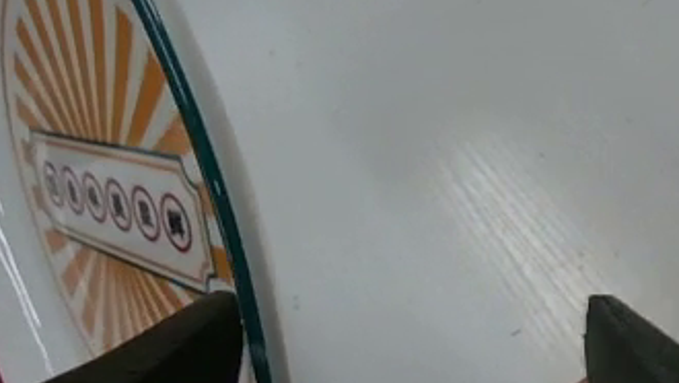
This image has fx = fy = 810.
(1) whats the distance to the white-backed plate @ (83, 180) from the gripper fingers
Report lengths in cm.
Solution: approx. 9.8 cm
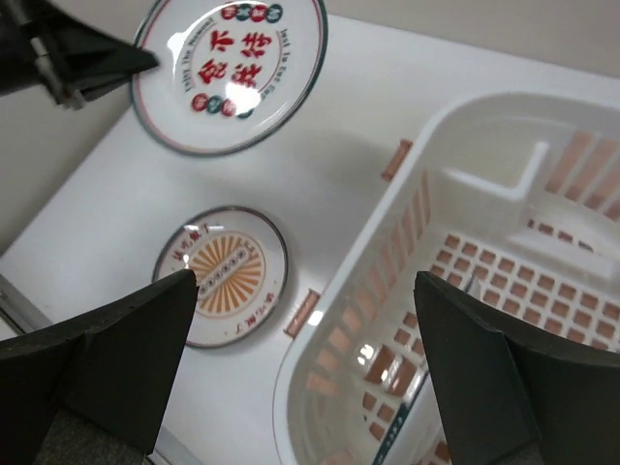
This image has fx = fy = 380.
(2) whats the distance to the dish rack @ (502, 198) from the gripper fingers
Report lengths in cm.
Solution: approx. 29.6 cm
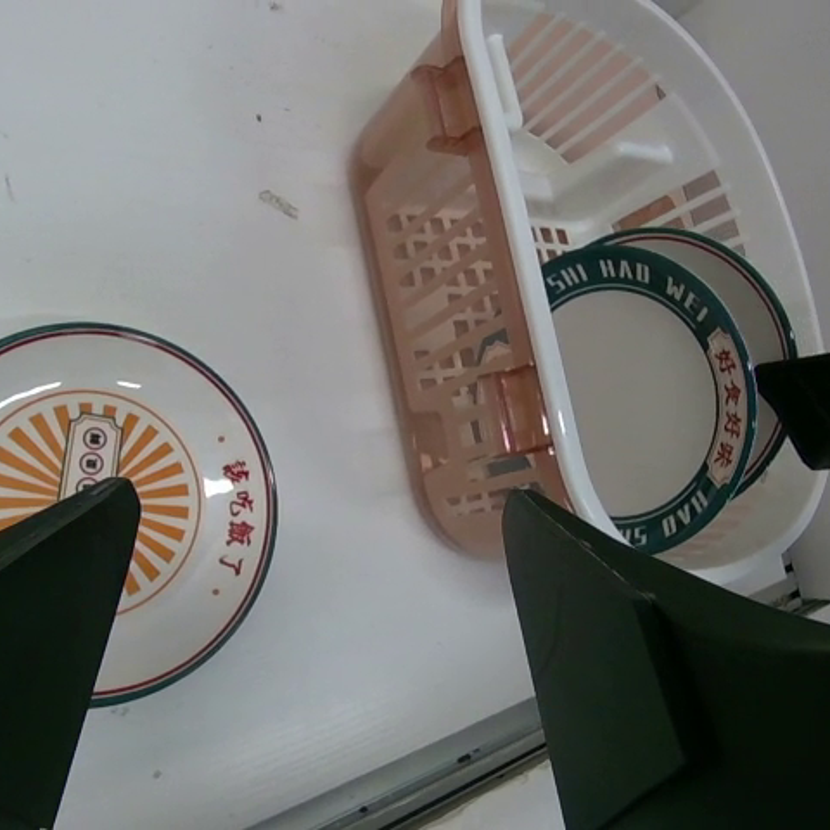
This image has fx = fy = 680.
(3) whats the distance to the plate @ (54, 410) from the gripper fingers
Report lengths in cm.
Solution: approx. 26.3 cm
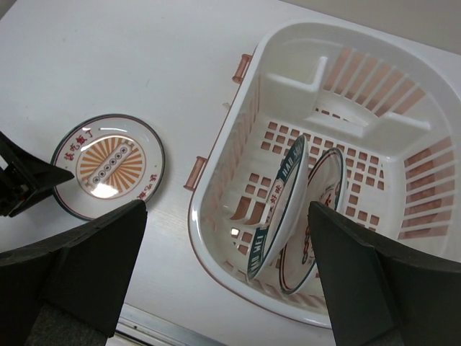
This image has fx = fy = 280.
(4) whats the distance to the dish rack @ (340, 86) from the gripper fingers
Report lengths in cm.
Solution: approx. 44.5 cm
